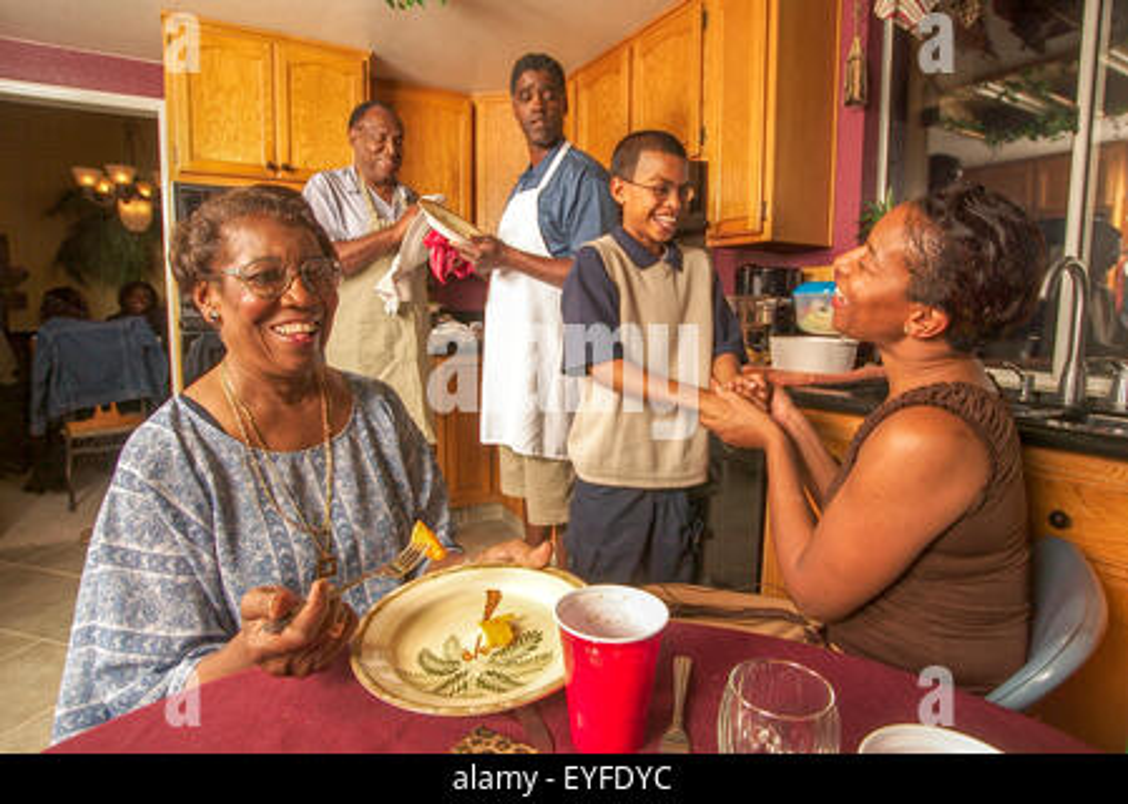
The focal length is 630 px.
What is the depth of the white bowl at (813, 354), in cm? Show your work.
Edges: (769, 352), (857, 356)
True size ≈ 30.6 cm
Size in pixels = √((857 − 769)² + (356 − 352)²) = 88 px
Distance = focal length × true size ÷ size in pixels = 630 × 30.6 ÷ 88 = 219.1 cm
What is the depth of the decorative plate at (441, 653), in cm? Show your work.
Edges: (351, 643), (562, 643)
True size ≈ 23.2 cm
Size in pixels = 562 − 351 = 211 px
Distance = focal length × true size ÷ size in pixels = 630 × 23.2 ÷ 211 = 69.3 cm
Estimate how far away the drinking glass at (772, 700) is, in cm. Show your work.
Edges: (716, 719), (841, 718)
True size ≈ 10.2 cm
Size in pixels = √((841 − 716)² + (719 − 718)²) = 125 px
Distance = focal length × true size ÷ size in pixels = 630 × 10.2 ÷ 125 = 51.4 cm
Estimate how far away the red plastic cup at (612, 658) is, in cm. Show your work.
Edges: (612, 585), (612, 753)
True size ≈ 13.9 cm
Size in pixels = 753 − 585 = 168 px
Distance = focal length × true size ÷ size in pixels = 630 × 13.9 ÷ 168 = 52.1 cm
